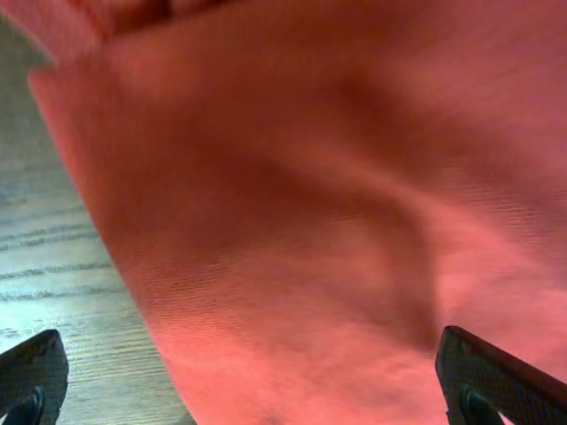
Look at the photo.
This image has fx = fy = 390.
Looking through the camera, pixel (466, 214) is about 0.101 m away.
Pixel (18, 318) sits 0.125 m from the camera.
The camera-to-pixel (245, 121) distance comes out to 0.087 m.
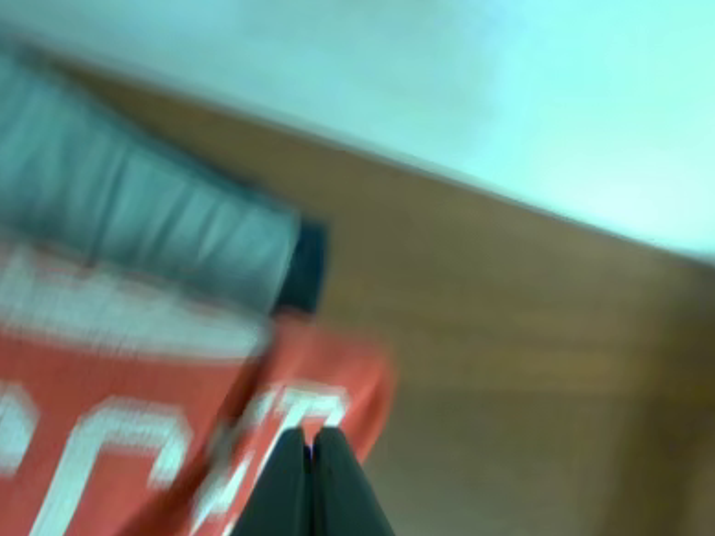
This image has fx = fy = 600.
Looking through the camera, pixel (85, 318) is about 0.149 m away.
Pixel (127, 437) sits 0.149 m from the camera.
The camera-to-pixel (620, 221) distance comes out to 0.548 m.
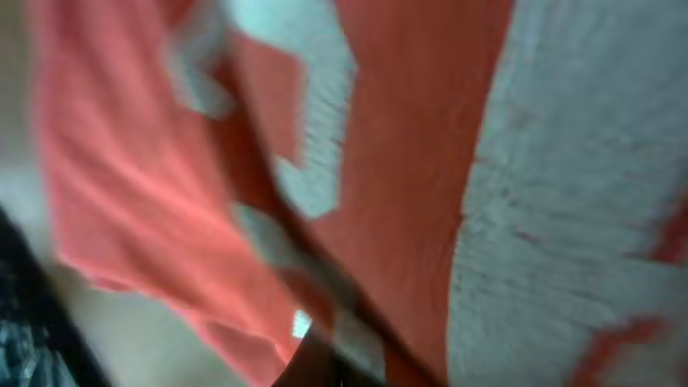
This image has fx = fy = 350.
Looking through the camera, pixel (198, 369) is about 0.188 m away.
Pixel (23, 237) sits 0.415 m from the camera.
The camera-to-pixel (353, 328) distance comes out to 0.076 m.
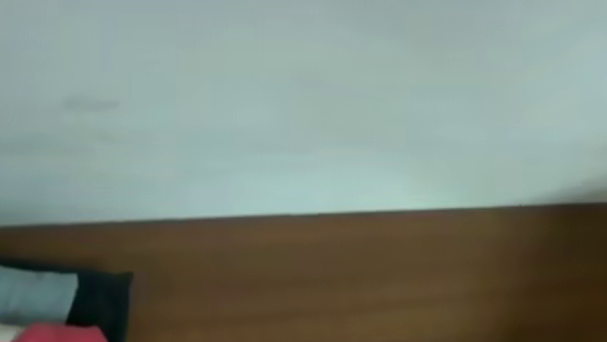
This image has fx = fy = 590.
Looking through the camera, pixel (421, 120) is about 0.524 m away.
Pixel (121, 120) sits 0.439 m from the camera.
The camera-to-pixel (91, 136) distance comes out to 0.446 m.
